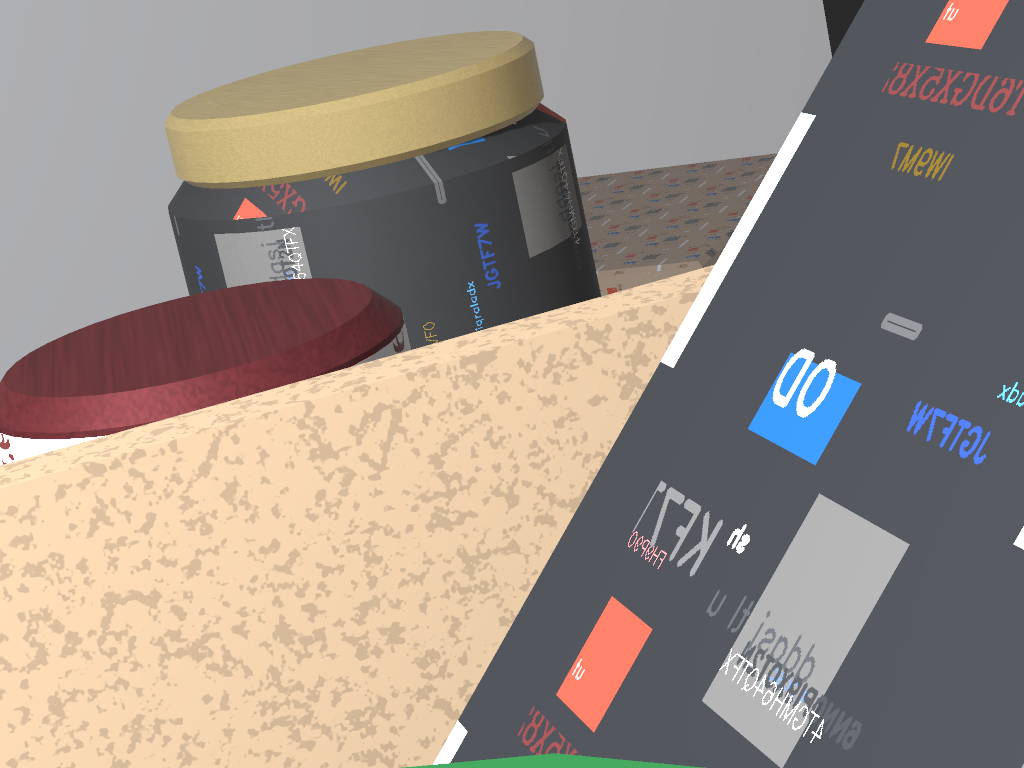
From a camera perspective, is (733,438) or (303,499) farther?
(303,499)

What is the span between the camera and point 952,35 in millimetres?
261

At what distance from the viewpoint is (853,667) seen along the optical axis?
219 mm

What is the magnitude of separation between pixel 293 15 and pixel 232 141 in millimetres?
2591

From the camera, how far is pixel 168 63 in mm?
2954

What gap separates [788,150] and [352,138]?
19.4 cm

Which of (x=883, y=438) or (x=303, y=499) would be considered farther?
(x=303, y=499)

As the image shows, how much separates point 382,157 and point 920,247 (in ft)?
0.768

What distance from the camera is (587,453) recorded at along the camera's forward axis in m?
0.328

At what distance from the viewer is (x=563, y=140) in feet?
1.626

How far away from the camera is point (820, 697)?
0.221 m

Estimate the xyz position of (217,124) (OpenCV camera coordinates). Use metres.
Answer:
(-0.060, -0.053, 0.474)

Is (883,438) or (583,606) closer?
(883,438)

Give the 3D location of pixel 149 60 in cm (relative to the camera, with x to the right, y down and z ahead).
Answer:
(-46.0, -41.0, 294.2)

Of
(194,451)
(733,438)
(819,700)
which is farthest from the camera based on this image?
(194,451)

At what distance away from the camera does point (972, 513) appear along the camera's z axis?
21.4 centimetres

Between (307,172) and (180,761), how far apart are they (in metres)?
0.177

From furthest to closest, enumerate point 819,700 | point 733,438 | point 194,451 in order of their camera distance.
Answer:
point 194,451
point 733,438
point 819,700

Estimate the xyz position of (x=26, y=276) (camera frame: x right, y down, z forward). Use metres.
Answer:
(-0.610, -0.135, 2.916)

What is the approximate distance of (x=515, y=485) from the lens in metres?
0.325

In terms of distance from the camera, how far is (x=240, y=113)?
0.475 meters

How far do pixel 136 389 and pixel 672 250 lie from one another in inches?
59.74

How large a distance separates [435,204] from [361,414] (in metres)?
0.157
